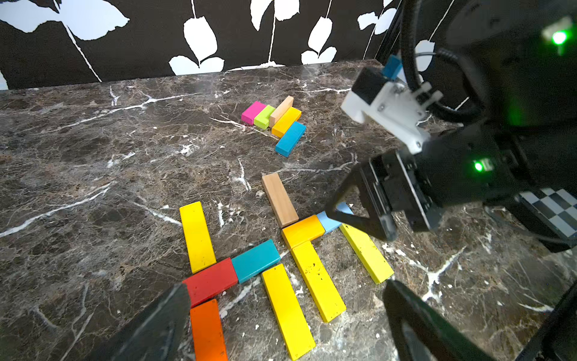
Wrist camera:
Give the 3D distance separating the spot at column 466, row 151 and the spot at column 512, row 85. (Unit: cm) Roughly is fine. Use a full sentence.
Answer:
The distance separating the spot at column 466, row 151 and the spot at column 512, row 85 is roughly 5 cm.
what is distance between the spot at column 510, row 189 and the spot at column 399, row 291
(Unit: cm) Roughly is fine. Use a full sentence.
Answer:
As the crow flies, the spot at column 510, row 189 to the spot at column 399, row 291 is 12 cm.
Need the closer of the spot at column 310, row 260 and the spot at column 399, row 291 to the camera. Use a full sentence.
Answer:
The nearer to the camera, of the spot at column 310, row 260 and the spot at column 399, row 291, is the spot at column 399, row 291.
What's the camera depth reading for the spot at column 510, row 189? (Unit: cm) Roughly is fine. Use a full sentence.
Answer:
The spot at column 510, row 189 is at a depth of 13 cm.
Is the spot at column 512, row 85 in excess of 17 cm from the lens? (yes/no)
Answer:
No
